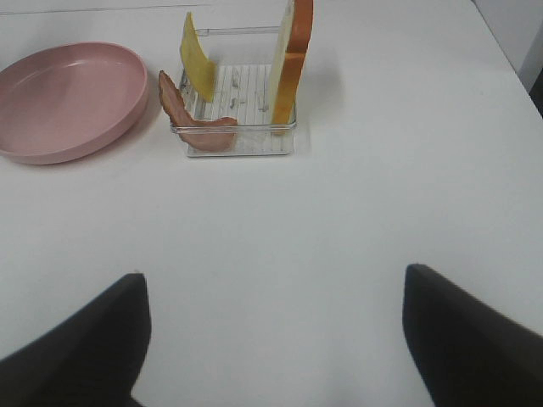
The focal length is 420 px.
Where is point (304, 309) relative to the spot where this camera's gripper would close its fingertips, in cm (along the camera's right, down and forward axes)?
(2.7, 7.2, 23.7)

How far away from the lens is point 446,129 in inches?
19.04

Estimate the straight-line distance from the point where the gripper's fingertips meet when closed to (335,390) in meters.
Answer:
0.234

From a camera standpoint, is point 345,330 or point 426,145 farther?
point 426,145

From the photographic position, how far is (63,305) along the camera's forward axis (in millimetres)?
373

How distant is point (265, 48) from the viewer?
56.9 cm

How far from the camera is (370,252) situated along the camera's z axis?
38.9 centimetres

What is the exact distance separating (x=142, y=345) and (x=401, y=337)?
27.5cm

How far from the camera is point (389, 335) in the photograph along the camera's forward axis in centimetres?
34.0

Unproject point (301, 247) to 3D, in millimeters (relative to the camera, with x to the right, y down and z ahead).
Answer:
(28, 56, 396)

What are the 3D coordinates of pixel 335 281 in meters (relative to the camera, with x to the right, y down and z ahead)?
(0.056, 0.083, 0.372)

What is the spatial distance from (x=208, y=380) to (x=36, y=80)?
459 mm

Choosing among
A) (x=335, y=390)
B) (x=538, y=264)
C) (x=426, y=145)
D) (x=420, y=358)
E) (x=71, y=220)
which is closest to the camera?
(x=420, y=358)

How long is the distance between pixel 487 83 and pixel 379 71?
13.0 cm

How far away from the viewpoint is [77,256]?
404 millimetres

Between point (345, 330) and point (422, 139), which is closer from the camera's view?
point (345, 330)

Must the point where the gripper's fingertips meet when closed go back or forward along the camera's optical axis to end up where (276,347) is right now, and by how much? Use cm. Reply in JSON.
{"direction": "forward", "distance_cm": 21.9}

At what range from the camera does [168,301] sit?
370mm

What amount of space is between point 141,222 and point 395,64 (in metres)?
0.382

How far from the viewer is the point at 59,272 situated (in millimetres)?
395

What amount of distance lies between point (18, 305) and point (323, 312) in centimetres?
26.6

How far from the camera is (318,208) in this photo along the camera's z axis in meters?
0.424

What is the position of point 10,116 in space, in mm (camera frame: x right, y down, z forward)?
(-320, -87, 525)

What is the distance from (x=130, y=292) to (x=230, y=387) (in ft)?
0.829

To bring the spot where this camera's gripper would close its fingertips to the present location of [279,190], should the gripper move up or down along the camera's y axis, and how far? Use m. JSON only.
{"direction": "up", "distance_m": 0.028}

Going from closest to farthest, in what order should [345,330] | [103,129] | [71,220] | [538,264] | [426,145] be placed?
[345,330] → [538,264] → [71,220] → [426,145] → [103,129]

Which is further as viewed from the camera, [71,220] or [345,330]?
[71,220]
